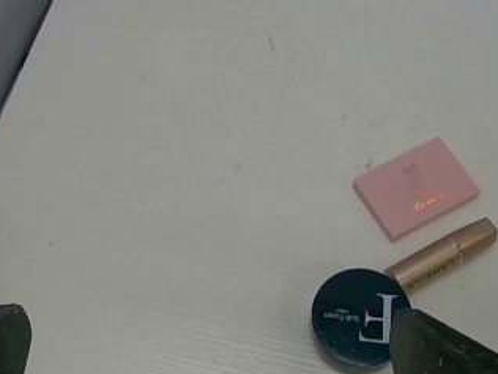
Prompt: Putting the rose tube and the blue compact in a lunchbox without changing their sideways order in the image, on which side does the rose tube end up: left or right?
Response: right

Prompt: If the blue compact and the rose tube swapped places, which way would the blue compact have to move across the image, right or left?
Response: right

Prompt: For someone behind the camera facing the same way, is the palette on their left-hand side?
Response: no

